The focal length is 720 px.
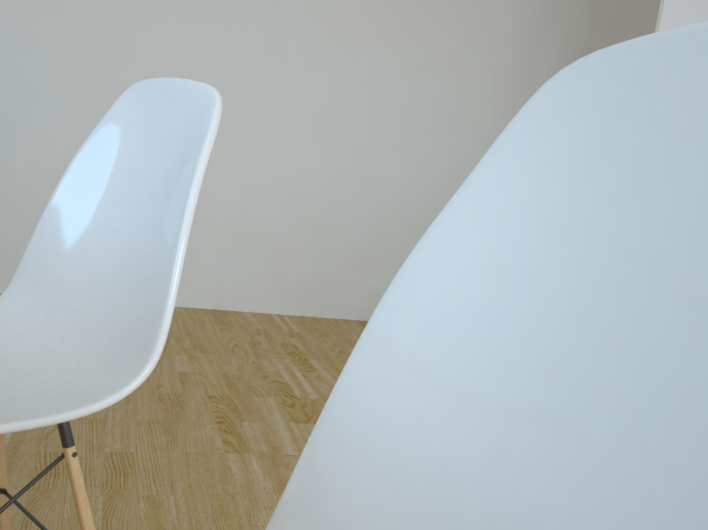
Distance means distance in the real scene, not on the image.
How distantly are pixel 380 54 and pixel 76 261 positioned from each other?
2759 mm

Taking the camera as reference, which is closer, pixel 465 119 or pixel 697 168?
pixel 697 168

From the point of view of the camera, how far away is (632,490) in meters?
0.28

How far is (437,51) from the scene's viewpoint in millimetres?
3713

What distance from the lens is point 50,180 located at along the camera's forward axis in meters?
3.27

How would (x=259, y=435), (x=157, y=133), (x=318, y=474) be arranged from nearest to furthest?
1. (x=318, y=474)
2. (x=157, y=133)
3. (x=259, y=435)

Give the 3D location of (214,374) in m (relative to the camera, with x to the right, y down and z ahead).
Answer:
(-0.49, 0.39, 2.60)

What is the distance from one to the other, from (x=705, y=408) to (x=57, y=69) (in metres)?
3.39

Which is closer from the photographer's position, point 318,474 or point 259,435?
point 318,474

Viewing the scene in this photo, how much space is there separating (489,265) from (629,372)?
13 cm

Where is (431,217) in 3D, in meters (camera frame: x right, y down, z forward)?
(0.42, -0.26, 3.87)

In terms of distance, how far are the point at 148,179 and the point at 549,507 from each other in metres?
0.90

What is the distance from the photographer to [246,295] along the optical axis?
3.64m

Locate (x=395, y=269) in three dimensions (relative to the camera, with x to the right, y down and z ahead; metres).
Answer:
(0.22, 0.03, 3.86)

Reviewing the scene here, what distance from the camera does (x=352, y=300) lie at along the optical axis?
3.81m

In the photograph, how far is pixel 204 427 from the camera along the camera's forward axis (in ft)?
6.95

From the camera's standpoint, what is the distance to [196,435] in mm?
2053

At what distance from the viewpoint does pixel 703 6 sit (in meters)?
2.57

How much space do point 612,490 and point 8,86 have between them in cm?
339

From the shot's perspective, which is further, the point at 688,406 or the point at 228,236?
the point at 228,236

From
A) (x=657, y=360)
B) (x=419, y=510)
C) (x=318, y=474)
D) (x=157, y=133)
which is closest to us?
(x=657, y=360)

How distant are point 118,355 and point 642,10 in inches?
156

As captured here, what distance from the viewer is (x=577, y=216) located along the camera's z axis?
37 centimetres
